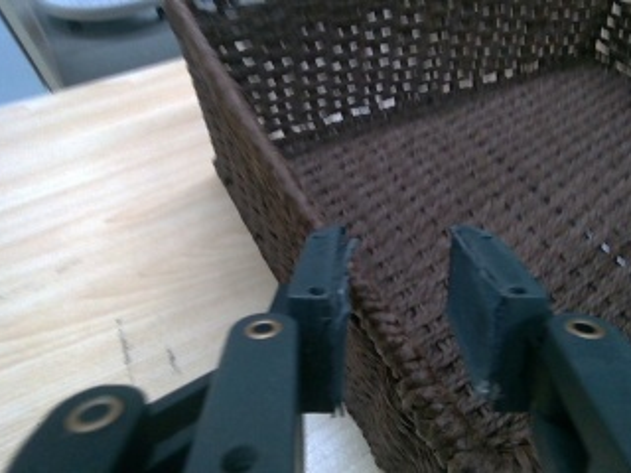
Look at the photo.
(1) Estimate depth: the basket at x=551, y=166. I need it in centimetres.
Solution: 29.6
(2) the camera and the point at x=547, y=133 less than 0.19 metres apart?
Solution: No
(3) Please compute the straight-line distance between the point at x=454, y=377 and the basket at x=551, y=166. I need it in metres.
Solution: 0.182
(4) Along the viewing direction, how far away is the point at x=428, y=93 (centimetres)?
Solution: 34.0
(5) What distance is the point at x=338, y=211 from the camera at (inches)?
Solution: 11.0
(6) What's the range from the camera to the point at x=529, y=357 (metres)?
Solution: 0.074
